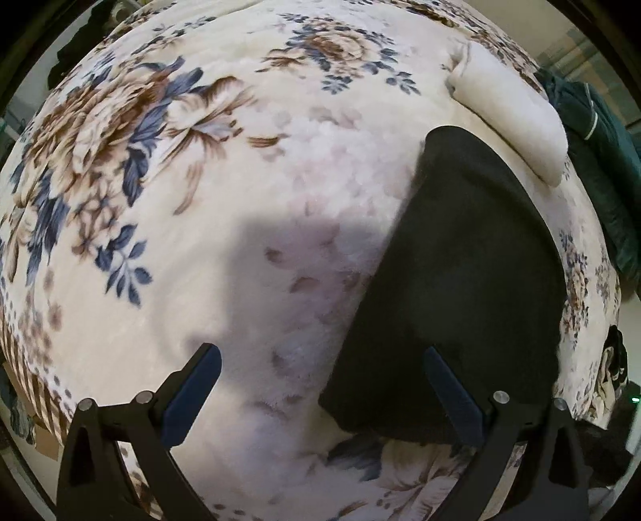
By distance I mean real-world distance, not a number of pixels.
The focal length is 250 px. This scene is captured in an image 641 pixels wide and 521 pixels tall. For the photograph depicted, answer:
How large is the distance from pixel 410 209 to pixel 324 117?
0.11 m

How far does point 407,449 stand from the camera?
0.16 metres

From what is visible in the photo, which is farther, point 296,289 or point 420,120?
point 420,120

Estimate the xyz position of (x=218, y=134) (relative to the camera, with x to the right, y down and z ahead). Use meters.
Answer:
(-0.086, -0.113, 0.167)

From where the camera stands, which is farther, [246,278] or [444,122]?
[444,122]

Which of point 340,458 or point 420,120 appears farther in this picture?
point 420,120

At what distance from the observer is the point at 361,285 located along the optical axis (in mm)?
173

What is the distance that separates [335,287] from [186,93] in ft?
0.78

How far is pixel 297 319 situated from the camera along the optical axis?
161 mm

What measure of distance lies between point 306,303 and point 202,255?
79 mm

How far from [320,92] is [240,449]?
0.31 meters

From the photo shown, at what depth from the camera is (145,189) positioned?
5.93 inches

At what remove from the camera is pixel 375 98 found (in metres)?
0.20

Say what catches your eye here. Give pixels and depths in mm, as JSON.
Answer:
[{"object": "fluffy floral blanket", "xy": [224, 192], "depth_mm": 162}]

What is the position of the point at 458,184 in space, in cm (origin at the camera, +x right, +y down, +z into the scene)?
(11.5, -7.3, 17.6)

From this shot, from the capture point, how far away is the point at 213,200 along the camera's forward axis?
160 mm

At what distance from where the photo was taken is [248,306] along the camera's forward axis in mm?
156

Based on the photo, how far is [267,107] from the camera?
17.9 centimetres
